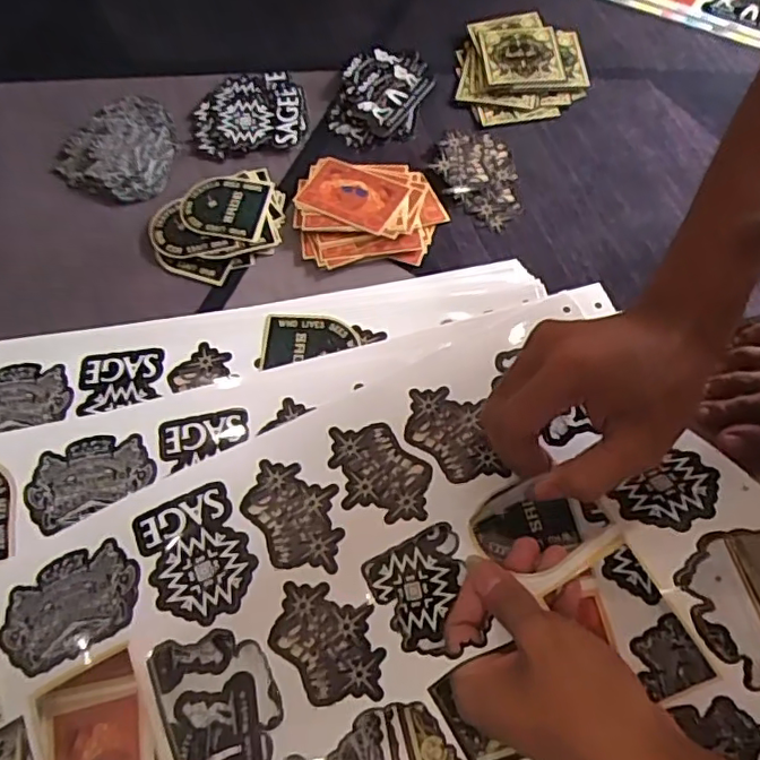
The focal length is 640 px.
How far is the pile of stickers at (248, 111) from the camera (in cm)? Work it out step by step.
Endpoints: (189, 119), (307, 119)
Real size ≈ 10.2 cm
Size in the image = 307 − 189 = 118 px
Depth = focal length × real size / size in the image = 640 × 10.2 / 118 = 55.3 cm
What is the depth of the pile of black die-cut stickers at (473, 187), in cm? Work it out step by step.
Endpoints: (484, 131), (484, 227)
Real size ≈ 7.7 cm
Size in the image = 227 − 131 = 96 px
Depth = focal length × real size / size in the image = 640 × 7.7 / 96 = 51.3 cm
